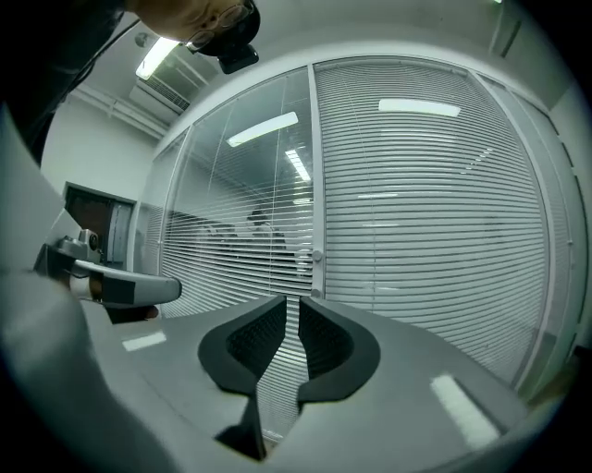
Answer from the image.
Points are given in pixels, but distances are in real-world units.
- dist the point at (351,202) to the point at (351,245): 12 centimeters.
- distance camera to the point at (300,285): 41 centimeters.
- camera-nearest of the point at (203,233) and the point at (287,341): The point at (287,341).
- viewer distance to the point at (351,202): 39 centimeters.
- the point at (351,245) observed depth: 37 centimeters.
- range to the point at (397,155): 35 centimeters.
